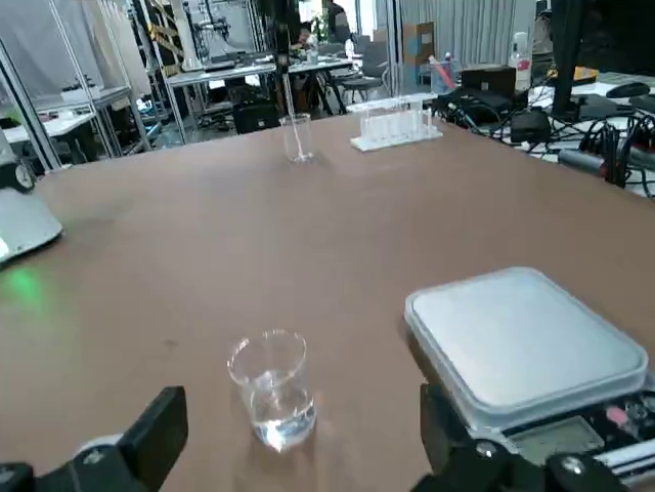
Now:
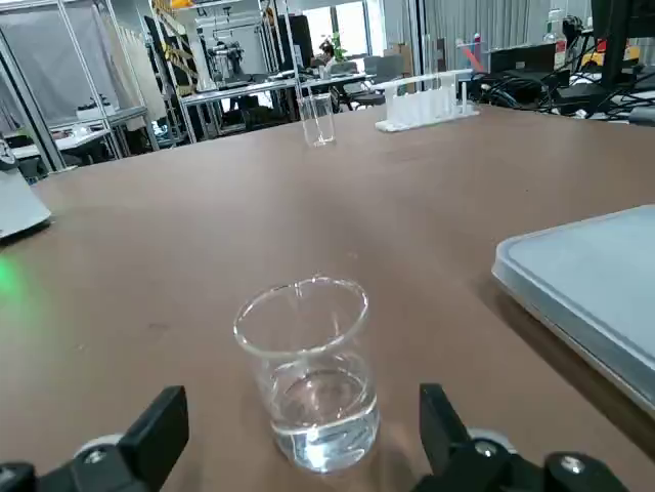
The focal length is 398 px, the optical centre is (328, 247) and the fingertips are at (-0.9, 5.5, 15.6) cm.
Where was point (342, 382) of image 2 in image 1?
[294, 394]
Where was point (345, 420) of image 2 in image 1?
[295, 415]
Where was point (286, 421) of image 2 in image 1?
[259, 417]
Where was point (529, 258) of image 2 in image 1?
[426, 311]
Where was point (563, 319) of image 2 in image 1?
[436, 361]
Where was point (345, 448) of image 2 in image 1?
[295, 433]
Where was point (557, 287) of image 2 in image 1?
[437, 339]
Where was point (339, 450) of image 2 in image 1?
[291, 434]
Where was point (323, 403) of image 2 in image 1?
[283, 406]
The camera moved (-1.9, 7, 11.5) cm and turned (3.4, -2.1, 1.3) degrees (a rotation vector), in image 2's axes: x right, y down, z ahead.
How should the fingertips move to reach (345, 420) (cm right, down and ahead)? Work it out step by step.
In image 1: (295, 415)
Lens distortion: small
Without the rotation = (295, 415) rotated by (-3.4, 2.1, -1.3) degrees = (313, 444)
Parallax in x = 313 - 345 = -32 px
Pixels from centre = 313 - 328 = -15 px
Depth = (focal length · move right - pixels from centre · move ahead) / parallax = (398 · (-1.9) - (-15) · 11.5) / (-32) = (-756.2 - (-172.5)) / (-32) = -583.7 / (-32) = 18.2 cm
Right of the camera = (x - centre x) · depth / focal length = (345 - 328) · 18.2 / 398 = 0.8 cm
Down from the camera = (y - centre y) · depth / focal length = (420 - 247) · 18.2 / 398 = 7.9 cm
From the fingertips = (right, down, depth) - fingertips = (0.8, 7.9, 18.2) - (-0.9, 5.5, 15.6) = (1.7, 2.4, 2.6) cm
Between the fingers? no
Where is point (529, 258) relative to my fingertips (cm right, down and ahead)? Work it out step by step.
In image 1: (426, 311)
Lens distortion: small
Without the rotation = (426, 311) rotated by (-3.4, 2.1, -1.3) degrees = (445, 334)
Parallax in x = 445 - 529 = -84 px
Pixels from centre = 445 - 328 = 117 px
Depth = (focal length · move right - pixels from centre · move ahead) / parallax = (398 · (-1.9) - 117 · 11.5) / (-84) = (-756.2 - 1345.5) / (-84) = -2101.7 / (-84) = 25.0 cm
Right of the camera = (x - centre x) · depth / focal length = (529 - 328) · 25.0 / 398 = 12.6 cm
Down from the camera = (y - centre y) · depth / focal length = (258 - 247) · 25.0 / 398 = 0.7 cm
From the fingertips = (right, down, depth) - fingertips = (12.6, 0.7, 25.0) - (-0.9, 5.5, 15.6) = (13.5, -4.8, 9.4) cm
Between the fingers? no
